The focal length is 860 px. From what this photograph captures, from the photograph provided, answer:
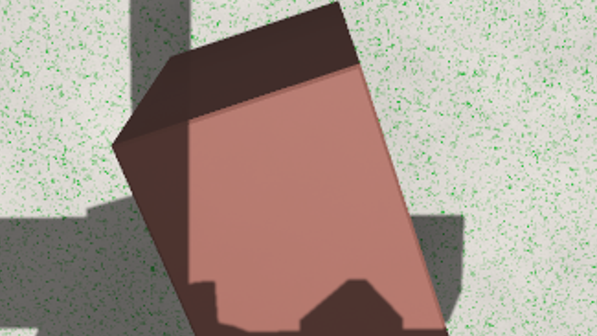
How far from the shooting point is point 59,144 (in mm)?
297

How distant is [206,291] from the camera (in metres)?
0.21

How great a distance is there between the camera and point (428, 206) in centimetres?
30.6

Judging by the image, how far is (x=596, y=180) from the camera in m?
0.30

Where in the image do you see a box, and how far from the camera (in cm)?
(291, 245), 20.2 cm
